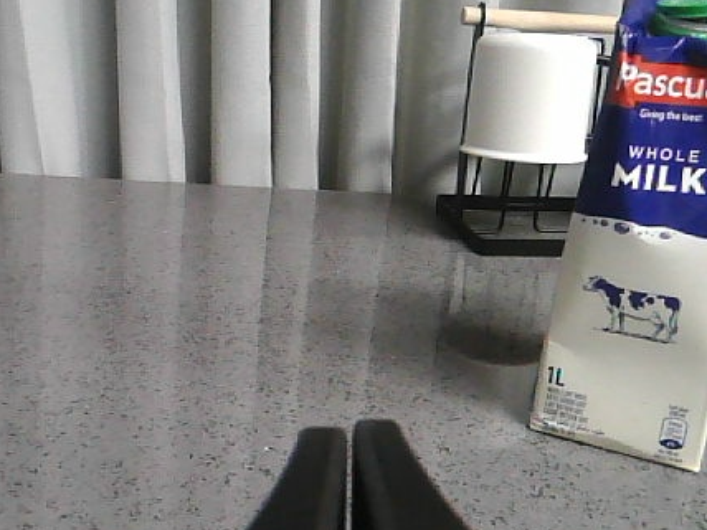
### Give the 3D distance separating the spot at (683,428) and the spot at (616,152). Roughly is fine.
124 millimeters

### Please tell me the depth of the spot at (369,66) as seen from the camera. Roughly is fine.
737 millimeters

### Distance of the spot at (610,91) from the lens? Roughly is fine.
320 millimeters

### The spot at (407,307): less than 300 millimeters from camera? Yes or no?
No

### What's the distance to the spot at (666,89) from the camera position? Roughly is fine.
315 millimeters

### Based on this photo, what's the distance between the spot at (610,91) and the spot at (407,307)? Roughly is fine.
224 millimeters

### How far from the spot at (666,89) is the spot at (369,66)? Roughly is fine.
450 millimeters

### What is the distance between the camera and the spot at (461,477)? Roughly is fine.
340 millimeters

